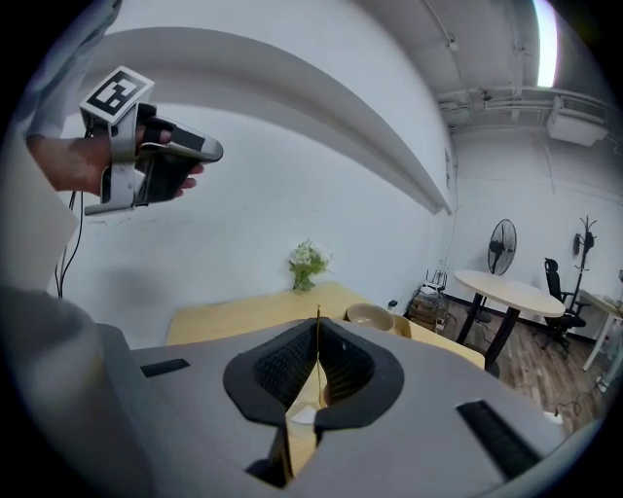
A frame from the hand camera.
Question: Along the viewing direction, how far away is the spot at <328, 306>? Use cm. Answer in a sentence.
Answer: Relative to the camera, the spot at <328, 306> sits at a depth of 47.4 centimeters.

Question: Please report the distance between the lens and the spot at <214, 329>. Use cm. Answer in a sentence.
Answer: In camera coordinates, the spot at <214, 329> has a depth of 29.9 centimeters.

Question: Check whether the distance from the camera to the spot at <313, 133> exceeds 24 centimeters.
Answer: yep

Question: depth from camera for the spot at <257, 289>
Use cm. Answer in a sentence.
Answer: Along the camera's viewing axis, the spot at <257, 289> is 48.4 centimeters out.

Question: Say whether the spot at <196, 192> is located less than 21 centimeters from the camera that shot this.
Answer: nope

